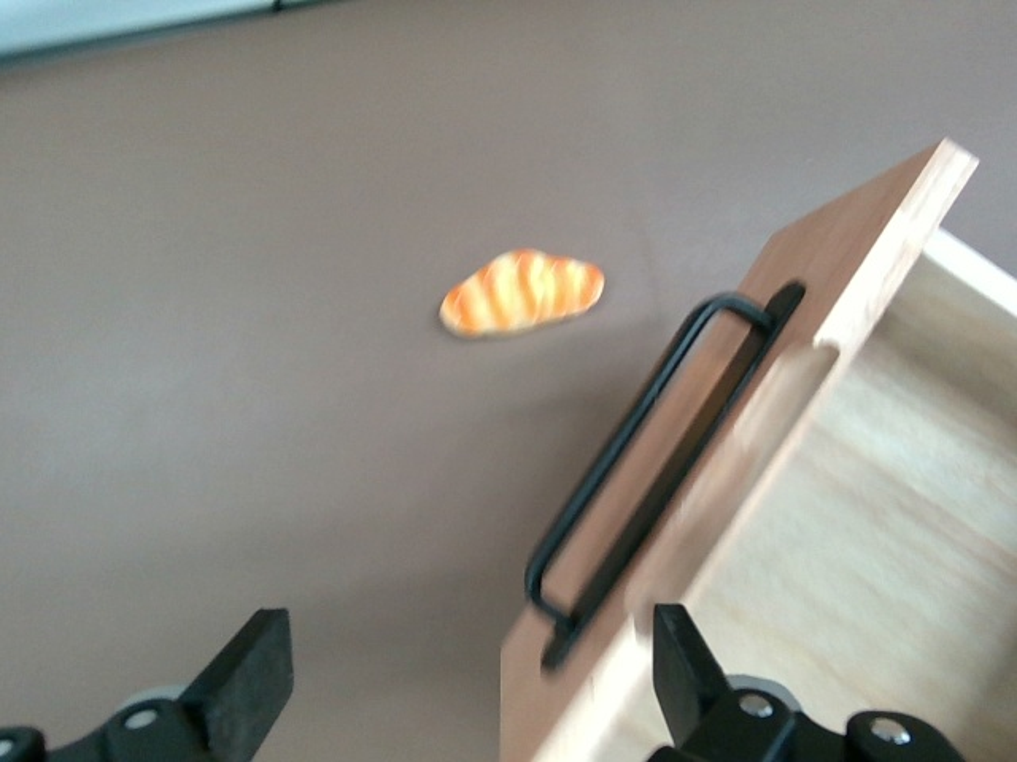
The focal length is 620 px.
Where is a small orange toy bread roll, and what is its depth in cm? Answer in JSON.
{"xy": [525, 289], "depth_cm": 50.0}
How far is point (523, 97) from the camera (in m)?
0.512
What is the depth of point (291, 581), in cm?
50.9
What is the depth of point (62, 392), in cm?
50.3
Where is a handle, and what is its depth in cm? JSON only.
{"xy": [768, 318], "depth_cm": 23.4}
